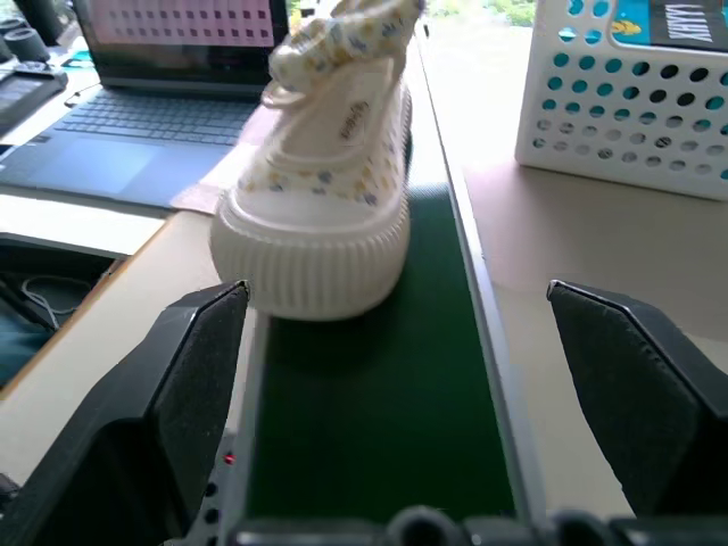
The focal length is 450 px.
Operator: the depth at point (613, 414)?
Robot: About 3.0 inches.
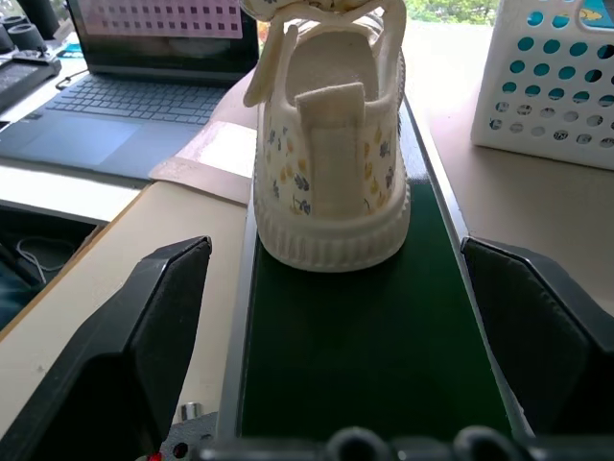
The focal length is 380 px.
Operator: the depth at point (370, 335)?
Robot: About 4.3 inches.
